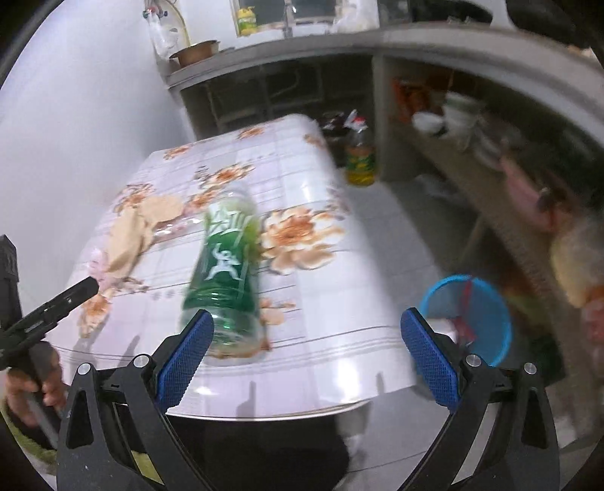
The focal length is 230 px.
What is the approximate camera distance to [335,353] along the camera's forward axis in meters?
0.182

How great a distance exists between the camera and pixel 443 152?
0.612 meters

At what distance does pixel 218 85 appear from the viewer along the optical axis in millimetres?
1164

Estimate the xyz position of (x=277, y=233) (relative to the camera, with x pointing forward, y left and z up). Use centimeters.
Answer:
(29.3, 3.8, 1.9)

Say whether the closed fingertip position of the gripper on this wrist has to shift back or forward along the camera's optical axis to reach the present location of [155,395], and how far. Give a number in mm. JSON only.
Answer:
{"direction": "back", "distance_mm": 77}

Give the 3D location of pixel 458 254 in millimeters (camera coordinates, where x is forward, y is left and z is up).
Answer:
(774, -588, -24)

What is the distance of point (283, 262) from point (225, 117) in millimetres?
1549

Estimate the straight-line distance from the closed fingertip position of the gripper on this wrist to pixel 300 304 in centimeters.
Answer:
9.3

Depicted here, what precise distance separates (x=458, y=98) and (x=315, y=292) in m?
0.850

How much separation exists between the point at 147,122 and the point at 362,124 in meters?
0.941

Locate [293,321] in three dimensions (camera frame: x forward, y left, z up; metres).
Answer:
(0.209, 0.013, -0.068)

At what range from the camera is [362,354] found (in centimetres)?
17.8

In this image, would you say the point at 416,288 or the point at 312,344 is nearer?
the point at 312,344

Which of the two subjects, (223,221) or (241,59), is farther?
(241,59)

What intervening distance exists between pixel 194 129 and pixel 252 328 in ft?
4.198

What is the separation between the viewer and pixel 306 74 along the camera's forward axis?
1092 millimetres

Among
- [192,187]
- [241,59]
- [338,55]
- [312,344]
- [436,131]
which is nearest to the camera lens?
[312,344]

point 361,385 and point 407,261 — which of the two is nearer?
point 361,385

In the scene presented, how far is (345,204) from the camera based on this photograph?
1.111 feet

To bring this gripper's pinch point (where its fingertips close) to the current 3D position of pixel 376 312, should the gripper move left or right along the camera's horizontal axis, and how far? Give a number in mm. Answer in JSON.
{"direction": "right", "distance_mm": 64}

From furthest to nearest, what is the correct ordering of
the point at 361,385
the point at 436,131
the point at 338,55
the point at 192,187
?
the point at 338,55 > the point at 436,131 > the point at 192,187 > the point at 361,385

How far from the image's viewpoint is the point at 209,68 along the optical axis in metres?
0.779

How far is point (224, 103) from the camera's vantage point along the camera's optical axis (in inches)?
50.89

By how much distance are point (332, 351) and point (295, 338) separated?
0.036 m

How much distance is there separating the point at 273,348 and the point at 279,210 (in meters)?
0.194

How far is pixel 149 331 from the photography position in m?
0.217

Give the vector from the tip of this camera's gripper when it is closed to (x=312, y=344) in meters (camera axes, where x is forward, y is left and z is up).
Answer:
(0.062, -0.003, -0.047)
